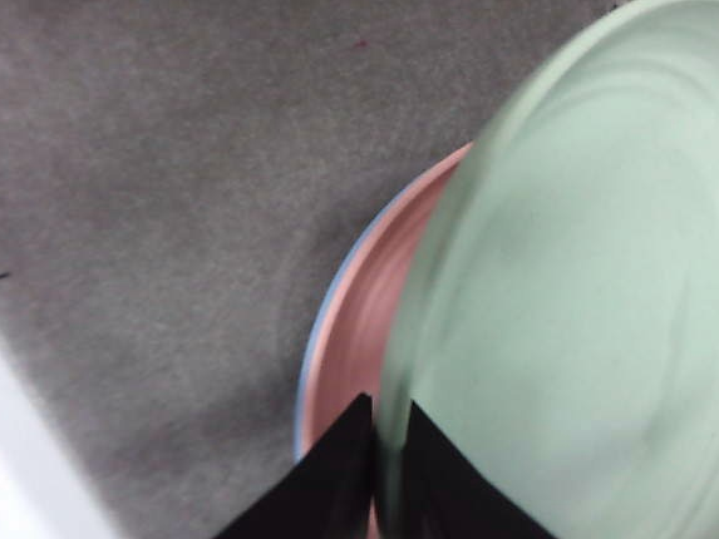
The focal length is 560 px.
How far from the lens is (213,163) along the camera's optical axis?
0.19 m

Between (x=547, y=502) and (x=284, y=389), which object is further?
(x=284, y=389)

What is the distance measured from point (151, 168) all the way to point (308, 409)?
3.62 inches

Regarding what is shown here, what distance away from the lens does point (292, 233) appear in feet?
0.65

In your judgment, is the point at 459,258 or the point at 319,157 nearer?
the point at 459,258

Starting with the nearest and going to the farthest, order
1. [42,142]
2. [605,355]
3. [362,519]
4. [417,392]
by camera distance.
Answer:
[362,519], [417,392], [605,355], [42,142]

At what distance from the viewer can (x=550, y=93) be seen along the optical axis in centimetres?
11.4

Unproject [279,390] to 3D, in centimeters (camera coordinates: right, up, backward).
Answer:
(-2.8, -4.2, -19.8)

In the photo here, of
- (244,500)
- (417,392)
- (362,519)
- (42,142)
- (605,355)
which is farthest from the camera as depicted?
(244,500)

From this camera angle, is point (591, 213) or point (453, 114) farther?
point (453, 114)

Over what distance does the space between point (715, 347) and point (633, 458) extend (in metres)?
0.05

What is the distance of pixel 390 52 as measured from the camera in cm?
20.5

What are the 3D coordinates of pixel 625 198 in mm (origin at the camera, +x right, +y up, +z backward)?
(67, 18, -141)

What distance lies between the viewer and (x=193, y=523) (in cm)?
19.3

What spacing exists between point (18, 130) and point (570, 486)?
0.19m

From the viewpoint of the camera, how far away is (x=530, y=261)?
13.0 centimetres

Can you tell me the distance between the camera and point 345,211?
0.20 meters

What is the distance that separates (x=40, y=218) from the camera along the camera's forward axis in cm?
17.7

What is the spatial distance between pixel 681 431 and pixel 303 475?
0.15 metres

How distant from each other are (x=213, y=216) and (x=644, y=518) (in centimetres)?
17.0

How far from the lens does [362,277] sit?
0.18 meters

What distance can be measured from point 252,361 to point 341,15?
12.4 cm

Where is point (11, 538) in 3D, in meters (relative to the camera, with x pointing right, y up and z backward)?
(-0.108, -0.084, -0.178)
